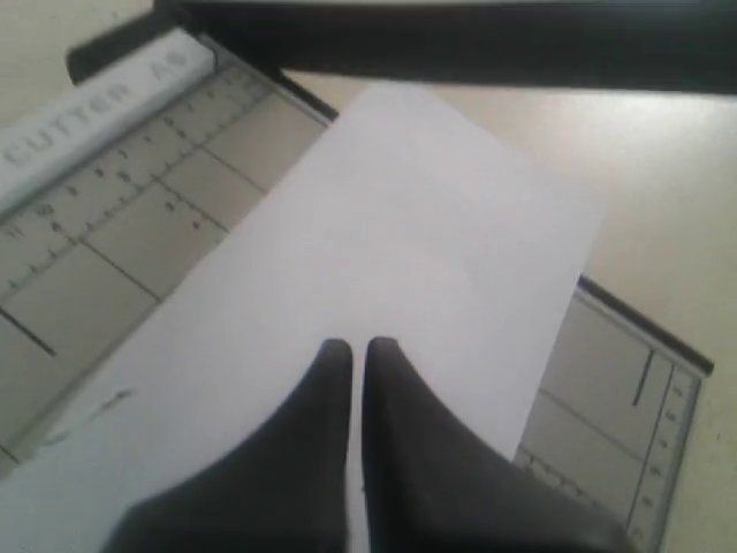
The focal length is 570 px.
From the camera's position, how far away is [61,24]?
0.266m

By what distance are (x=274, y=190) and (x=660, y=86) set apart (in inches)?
4.64

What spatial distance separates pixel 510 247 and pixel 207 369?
0.368 ft

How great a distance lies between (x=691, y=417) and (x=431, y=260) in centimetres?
9.6

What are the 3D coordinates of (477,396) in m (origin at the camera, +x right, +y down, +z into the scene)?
(0.033, 0.043, 0.169)

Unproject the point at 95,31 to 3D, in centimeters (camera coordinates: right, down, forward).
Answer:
(-12.7, -10.2, 26.7)

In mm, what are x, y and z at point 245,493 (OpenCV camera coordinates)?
(-13, 26, 60)

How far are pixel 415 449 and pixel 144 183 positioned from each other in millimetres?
139

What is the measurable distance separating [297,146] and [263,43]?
0.146 feet

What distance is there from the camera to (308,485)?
0.206 ft

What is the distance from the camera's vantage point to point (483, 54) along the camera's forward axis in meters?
0.171

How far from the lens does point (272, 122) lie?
8.18 inches

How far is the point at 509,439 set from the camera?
164 mm

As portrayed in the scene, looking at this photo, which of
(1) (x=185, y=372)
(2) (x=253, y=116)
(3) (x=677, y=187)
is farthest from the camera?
(3) (x=677, y=187)

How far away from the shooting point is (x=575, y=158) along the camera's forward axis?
0.295 metres

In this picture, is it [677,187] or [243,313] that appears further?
[677,187]

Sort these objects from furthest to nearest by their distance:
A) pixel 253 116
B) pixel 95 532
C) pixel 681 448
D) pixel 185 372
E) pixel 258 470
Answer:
1. pixel 253 116
2. pixel 681 448
3. pixel 185 372
4. pixel 95 532
5. pixel 258 470

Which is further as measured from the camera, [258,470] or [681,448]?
[681,448]

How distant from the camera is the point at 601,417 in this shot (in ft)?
0.575

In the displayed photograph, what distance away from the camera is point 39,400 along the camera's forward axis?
13.9 cm

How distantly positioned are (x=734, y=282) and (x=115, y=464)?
0.270 meters

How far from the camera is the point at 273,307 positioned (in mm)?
168

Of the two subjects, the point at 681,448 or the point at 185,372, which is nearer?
the point at 185,372
